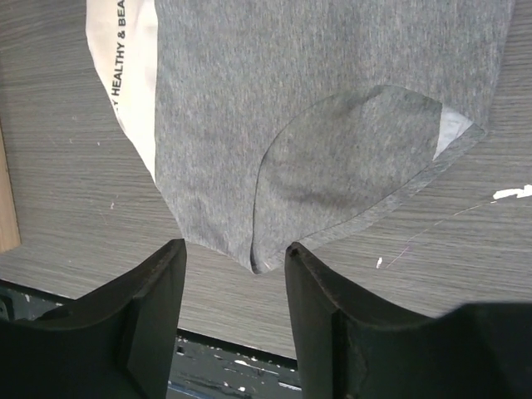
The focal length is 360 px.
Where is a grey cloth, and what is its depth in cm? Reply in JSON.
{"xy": [307, 85], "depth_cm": 23.1}
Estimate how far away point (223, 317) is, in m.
0.312
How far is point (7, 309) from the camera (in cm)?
44.5
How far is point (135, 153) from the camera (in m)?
0.304
